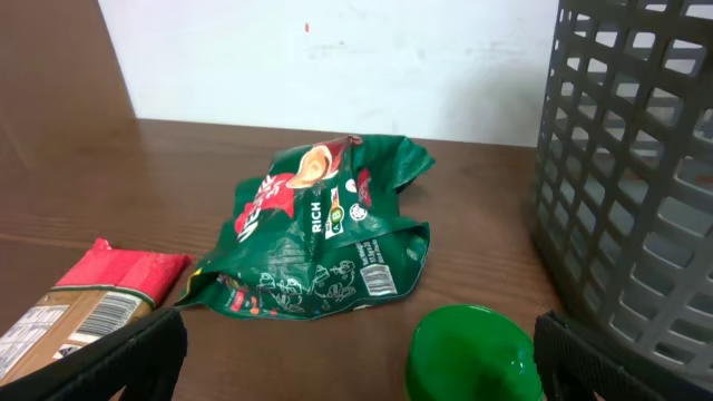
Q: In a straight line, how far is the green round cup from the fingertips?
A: 11.3 cm
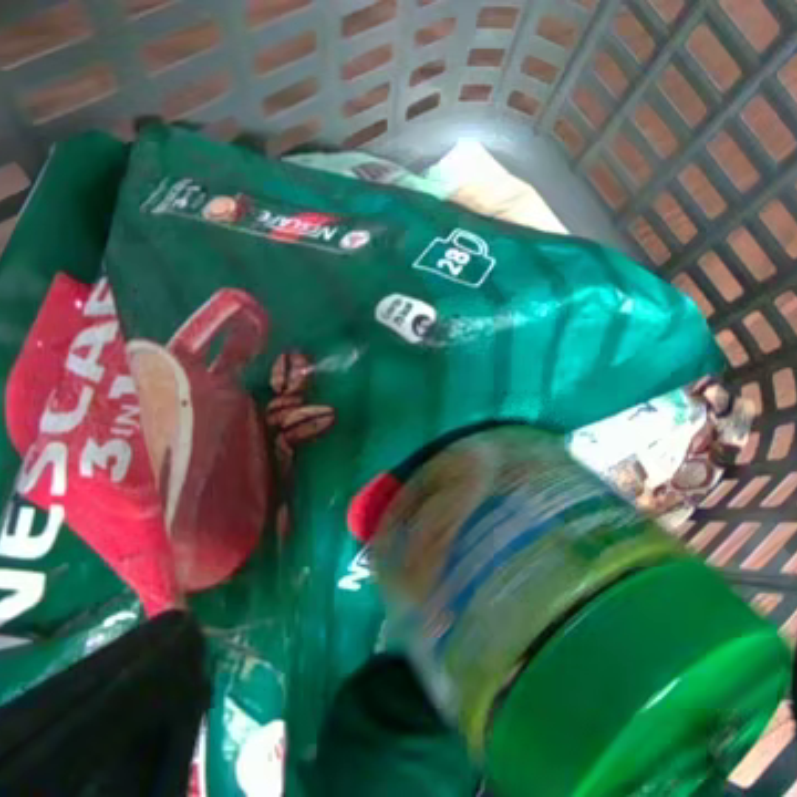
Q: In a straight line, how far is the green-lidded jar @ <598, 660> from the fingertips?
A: 1.4 cm
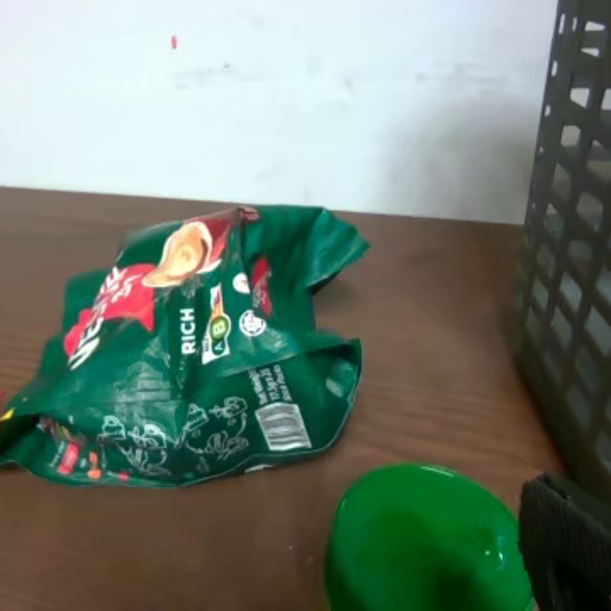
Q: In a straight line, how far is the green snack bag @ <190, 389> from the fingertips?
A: 18.0 cm
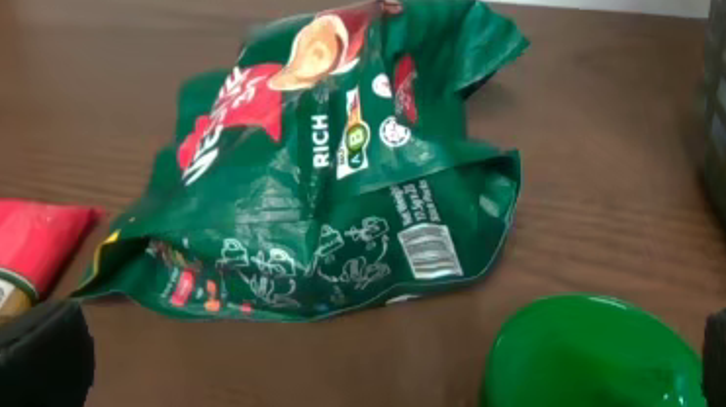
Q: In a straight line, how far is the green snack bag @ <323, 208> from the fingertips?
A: 18.0 cm
